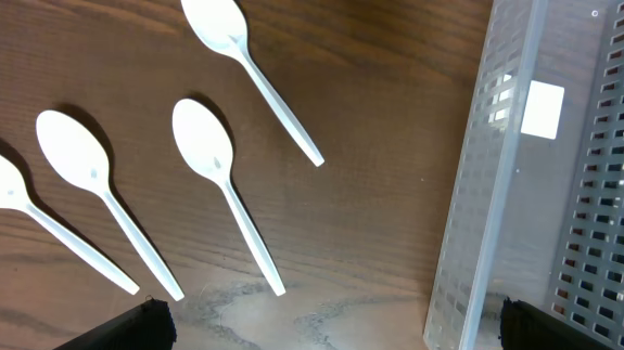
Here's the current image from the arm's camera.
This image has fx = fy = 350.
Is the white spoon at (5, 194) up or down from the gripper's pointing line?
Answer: down
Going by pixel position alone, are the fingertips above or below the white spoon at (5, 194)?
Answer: below
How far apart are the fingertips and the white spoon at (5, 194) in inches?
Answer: 11.4 in
